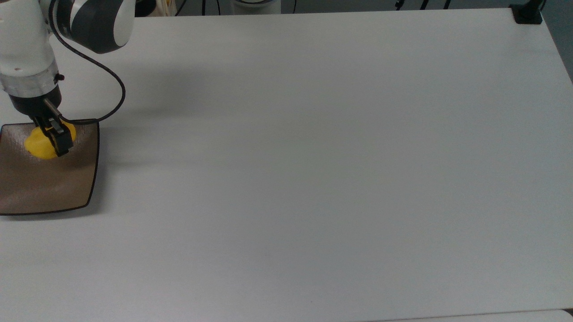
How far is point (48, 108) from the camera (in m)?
0.668
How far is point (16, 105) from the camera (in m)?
0.650
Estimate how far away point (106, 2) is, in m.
0.572
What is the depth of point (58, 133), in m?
0.686
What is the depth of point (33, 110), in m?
0.657
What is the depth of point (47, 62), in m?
0.603
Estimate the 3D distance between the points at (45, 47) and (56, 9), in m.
0.059
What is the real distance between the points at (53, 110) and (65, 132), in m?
0.040
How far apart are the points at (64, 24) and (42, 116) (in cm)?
17.6
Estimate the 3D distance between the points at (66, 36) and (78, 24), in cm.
4.8
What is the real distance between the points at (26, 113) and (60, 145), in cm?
7.7
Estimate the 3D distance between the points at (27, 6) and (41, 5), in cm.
5.7
